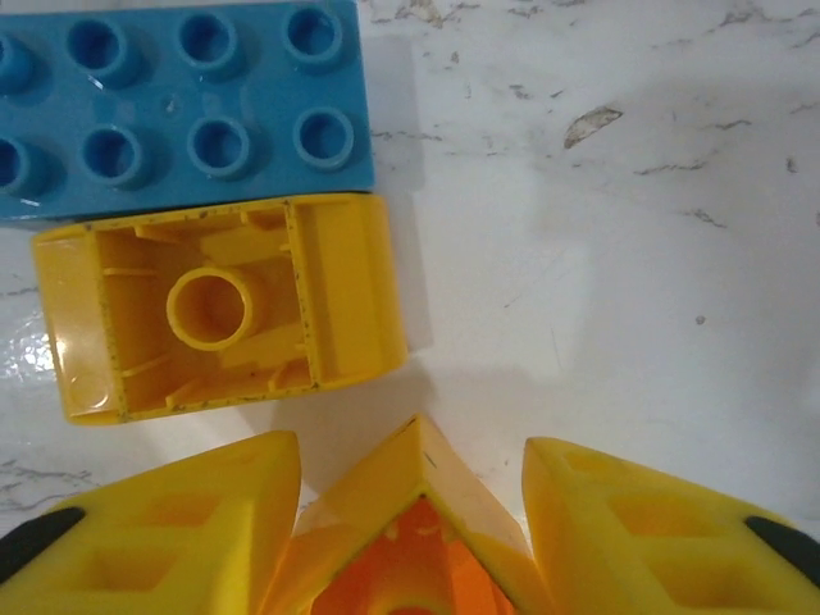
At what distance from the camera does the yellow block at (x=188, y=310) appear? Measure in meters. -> Approx. 0.081 m
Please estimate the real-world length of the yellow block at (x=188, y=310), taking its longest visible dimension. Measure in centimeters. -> Approx. 5.7 cm
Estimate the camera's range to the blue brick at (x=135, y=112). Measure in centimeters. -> Approx. 7.6 cm
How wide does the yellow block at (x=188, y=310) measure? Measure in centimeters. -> Approx. 3.1 cm
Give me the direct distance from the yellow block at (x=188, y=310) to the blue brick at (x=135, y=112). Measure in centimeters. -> Approx. 3.1 cm
